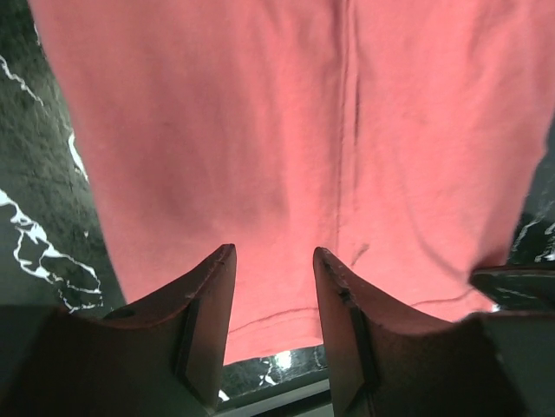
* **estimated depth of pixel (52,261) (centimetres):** 16
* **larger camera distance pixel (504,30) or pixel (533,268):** pixel (533,268)
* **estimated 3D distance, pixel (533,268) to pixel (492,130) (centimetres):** 9
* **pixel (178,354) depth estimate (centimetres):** 7
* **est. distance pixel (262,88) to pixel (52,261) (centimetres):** 13
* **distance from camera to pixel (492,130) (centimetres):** 20
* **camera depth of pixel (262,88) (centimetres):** 15
